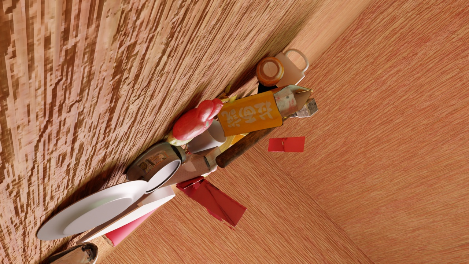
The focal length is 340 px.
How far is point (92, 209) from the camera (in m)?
0.537
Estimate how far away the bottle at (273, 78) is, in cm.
80.1
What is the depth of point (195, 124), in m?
0.580
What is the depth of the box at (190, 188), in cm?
80.4
